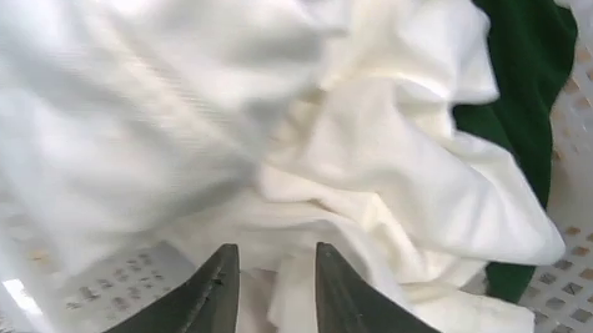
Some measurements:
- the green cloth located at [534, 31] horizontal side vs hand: right
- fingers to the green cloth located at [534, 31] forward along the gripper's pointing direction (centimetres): 10
